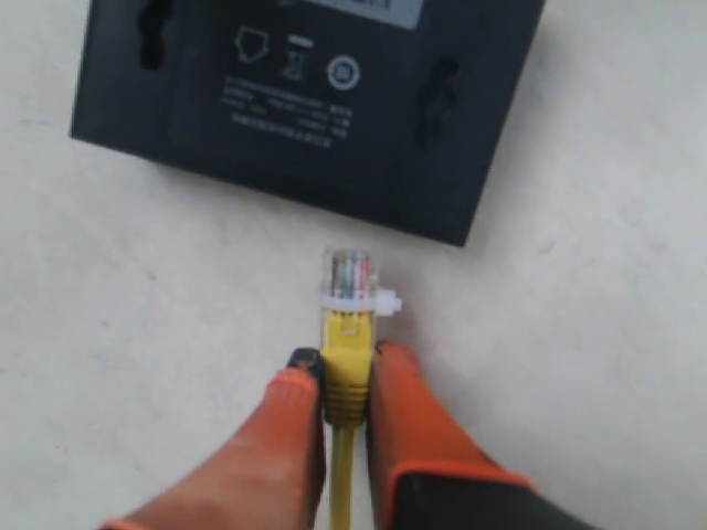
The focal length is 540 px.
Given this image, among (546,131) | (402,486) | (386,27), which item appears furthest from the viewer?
(546,131)

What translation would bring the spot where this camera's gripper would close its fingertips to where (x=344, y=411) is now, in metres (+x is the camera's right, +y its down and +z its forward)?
(-0.001, 0.004, -0.004)

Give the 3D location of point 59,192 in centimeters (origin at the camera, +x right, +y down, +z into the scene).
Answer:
(-7.2, -1.2, 13.5)

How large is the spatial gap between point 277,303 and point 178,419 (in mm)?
43

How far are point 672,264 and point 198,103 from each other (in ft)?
0.369

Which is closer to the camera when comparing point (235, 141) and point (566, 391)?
point (235, 141)

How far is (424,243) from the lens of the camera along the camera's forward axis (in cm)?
13.2

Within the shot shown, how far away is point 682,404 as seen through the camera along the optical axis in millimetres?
136

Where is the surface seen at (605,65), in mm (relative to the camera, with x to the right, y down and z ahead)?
(56, -39, 122)

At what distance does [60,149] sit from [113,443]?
0.257 ft

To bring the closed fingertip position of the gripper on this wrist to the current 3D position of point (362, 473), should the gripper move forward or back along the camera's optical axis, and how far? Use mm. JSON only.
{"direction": "forward", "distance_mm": 22}

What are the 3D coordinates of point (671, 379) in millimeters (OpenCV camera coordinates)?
(78, 34, 135)

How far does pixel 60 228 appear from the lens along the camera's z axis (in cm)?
13.7

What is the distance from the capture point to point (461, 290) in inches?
5.26

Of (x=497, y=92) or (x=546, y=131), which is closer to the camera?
(x=497, y=92)

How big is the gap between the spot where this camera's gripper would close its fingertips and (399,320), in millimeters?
24

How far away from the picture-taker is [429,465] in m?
0.074

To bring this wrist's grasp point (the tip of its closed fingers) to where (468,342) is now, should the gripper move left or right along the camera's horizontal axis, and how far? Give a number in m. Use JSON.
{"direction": "right", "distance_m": 0.030}

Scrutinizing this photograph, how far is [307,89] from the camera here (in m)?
0.103

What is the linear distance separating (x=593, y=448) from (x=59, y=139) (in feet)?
0.504

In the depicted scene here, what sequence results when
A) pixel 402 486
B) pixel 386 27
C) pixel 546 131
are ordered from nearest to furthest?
pixel 402 486 < pixel 386 27 < pixel 546 131

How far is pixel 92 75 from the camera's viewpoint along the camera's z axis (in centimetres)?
10.6

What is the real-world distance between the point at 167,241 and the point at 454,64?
0.080 m

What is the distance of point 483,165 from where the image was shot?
0.344 ft

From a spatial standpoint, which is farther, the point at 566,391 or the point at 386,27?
the point at 566,391

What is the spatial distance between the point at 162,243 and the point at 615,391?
0.119 m

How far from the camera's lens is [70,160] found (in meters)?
0.133
